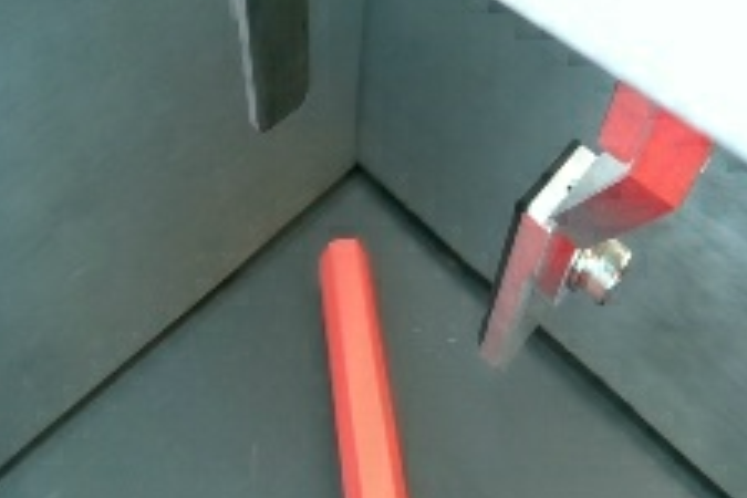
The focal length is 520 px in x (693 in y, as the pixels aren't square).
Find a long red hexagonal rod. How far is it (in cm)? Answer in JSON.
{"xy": [370, 439], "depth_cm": 28.1}
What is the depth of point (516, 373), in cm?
33.5
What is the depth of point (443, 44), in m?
0.378
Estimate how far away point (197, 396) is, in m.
0.325
